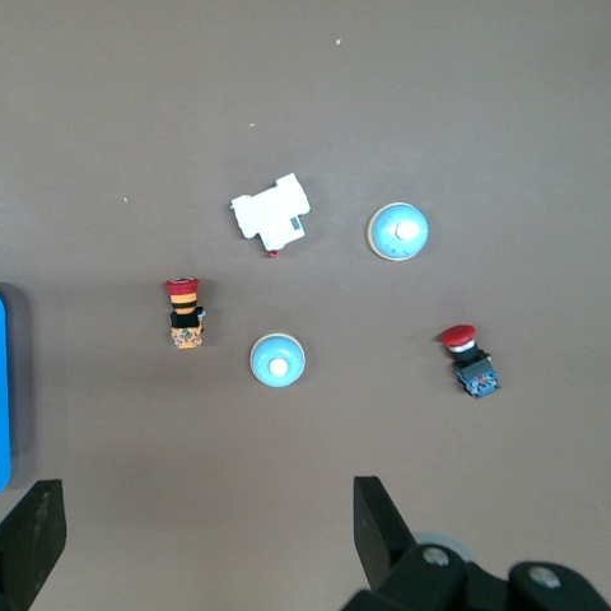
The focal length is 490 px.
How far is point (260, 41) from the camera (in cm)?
53.7
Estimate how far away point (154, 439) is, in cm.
60.8
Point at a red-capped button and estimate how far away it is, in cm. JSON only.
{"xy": [466, 360], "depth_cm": 55.0}
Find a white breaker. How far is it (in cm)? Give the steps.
Position in the image: (271, 213)
Edge pixels: (242, 231), (308, 201)
Size in the image = √((308 − 242)² + (231 − 201)²) = 72 px
Physical size ≈ 7.7 cm
Depth = focal length × physical size / size in the image = 490 × 7.7 / 72 = 52.4 cm
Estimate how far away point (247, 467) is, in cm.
60.7
